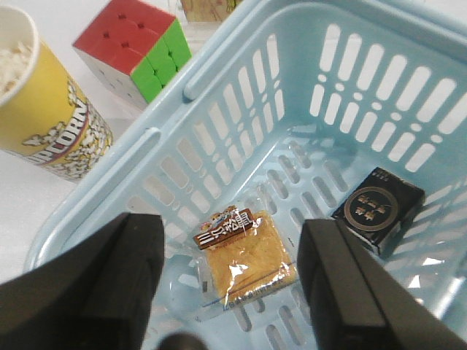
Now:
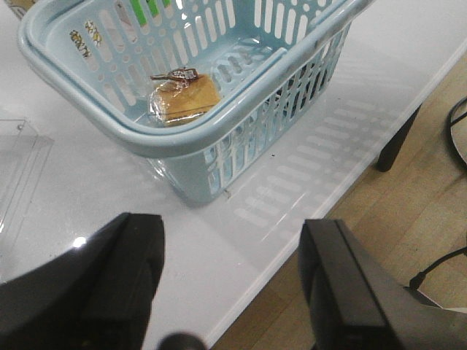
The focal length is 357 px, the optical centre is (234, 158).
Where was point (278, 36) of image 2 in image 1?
[345, 130]
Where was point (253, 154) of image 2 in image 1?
hidden
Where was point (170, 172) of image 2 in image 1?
out of view
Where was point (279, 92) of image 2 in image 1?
hidden
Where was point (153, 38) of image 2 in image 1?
[193, 184]
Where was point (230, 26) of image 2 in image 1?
[279, 118]
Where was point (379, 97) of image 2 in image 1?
out of view
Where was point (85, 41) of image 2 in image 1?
hidden
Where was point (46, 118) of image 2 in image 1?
hidden
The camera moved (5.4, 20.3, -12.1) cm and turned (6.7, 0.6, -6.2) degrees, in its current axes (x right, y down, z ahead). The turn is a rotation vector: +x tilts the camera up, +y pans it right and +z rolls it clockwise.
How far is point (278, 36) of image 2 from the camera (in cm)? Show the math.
In image 1: (345, 130)
Lens distortion: small
Without the rotation = (345, 130) rotated by (-6.7, -0.6, 6.2) degrees = (341, 184)
Shift in y = 184 - 36 = 148 px
Pixels from centre = 184 - 158 = 26 px
Depth = (focal length * move down - pixels from centre * move ahead) / shift = (357 * 20.3 - 26 * (-12.1)) / 148 = (7247.1 - (-314.6)) / 148 = 7561.7 / 148 = 51.1 cm
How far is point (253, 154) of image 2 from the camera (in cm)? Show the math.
In image 1: hidden, so can't triangulate
Estimated depth ≈ 41.7 cm
